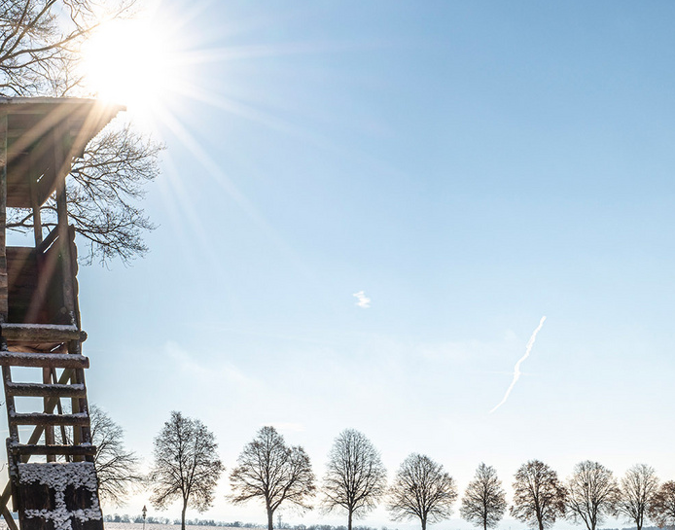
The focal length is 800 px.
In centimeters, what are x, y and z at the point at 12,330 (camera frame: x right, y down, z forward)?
(-367, 76, 929)

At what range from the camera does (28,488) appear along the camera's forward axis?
8.28m

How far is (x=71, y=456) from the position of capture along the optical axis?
28.7 ft

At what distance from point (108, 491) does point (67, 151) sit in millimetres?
52467

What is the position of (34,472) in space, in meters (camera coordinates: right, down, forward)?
(-3.15, 2.18, 8.42)

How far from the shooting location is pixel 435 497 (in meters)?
74.7

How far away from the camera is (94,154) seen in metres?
19.1

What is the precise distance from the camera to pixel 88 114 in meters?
10.2

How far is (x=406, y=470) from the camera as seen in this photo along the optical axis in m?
76.9

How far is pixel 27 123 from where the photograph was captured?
10264mm

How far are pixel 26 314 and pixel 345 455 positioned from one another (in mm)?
64852

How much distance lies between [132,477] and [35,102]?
5126 centimetres

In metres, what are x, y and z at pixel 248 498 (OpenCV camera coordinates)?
(-7.41, 19.75, 66.47)

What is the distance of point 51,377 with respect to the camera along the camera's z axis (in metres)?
10.6

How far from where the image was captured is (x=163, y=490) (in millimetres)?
64464
